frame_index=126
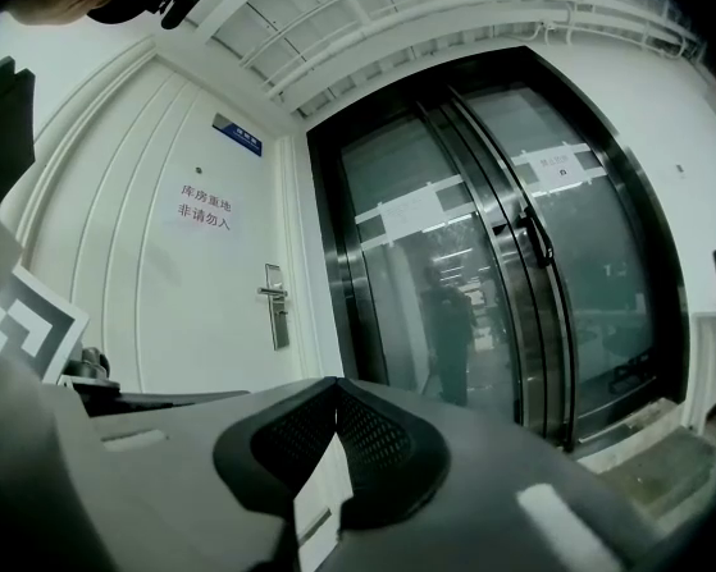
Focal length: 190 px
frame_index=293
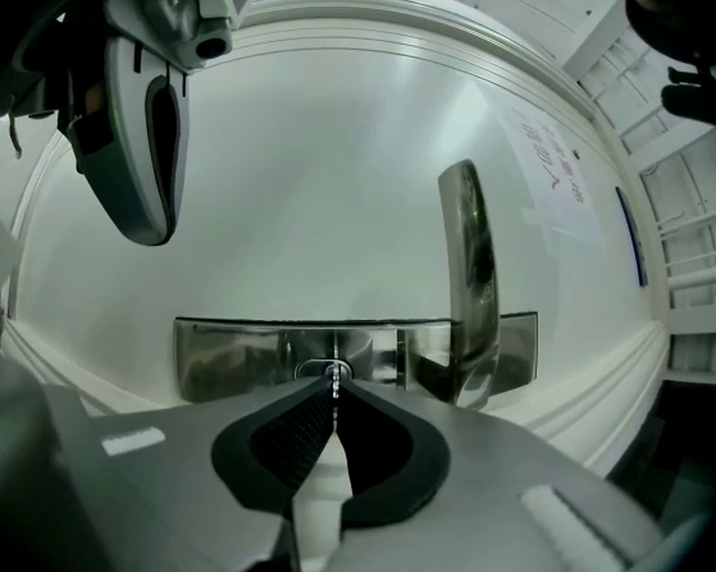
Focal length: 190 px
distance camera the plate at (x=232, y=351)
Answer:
approximately 12.2 cm
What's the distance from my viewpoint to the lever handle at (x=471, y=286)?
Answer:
approximately 9.0 cm
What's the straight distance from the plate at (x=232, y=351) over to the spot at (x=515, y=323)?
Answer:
approximately 24.7 cm
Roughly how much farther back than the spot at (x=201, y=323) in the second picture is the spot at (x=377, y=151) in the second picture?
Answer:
approximately 3.9 cm
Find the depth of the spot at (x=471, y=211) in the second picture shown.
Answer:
approximately 9.0 cm
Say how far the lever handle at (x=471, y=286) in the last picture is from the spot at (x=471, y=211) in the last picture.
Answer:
approximately 3.9 cm
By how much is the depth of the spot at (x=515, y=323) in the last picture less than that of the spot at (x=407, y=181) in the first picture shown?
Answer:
86.4 cm
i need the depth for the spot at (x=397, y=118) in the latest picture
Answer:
approximately 17.7 cm
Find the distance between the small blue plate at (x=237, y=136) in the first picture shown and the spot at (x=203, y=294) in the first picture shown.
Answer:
approximately 76.5 cm
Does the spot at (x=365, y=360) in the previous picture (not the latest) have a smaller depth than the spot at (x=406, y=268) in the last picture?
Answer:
no
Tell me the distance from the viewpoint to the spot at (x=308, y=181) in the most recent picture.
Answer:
approximately 15.6 cm
